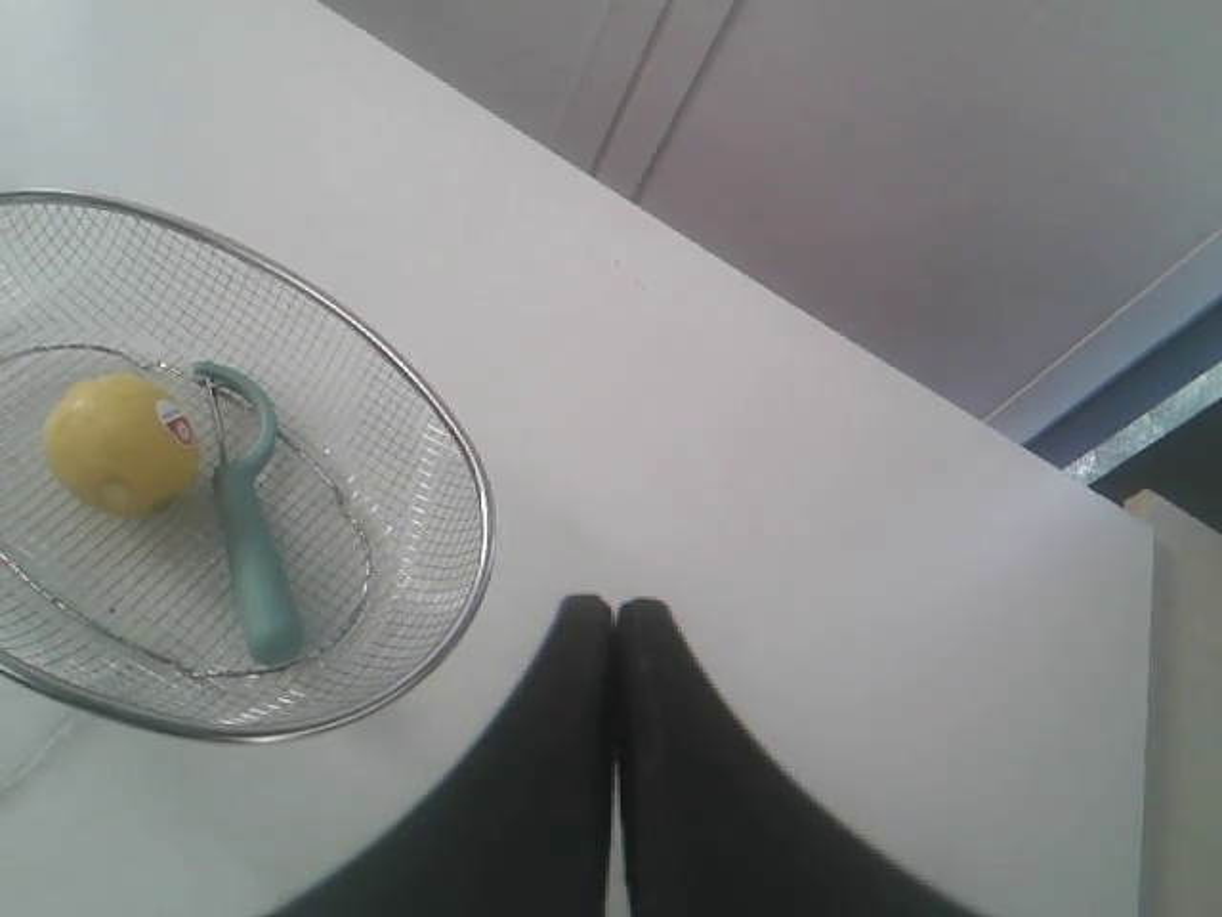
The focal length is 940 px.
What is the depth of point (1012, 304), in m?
1.126
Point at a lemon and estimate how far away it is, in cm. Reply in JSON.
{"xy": [121, 444], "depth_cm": 40.5}
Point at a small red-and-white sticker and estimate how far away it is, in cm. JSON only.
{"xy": [172, 415], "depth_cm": 42.4}
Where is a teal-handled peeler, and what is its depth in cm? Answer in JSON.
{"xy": [270, 616], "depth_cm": 42.3}
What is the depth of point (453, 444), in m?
0.460
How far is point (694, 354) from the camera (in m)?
0.649
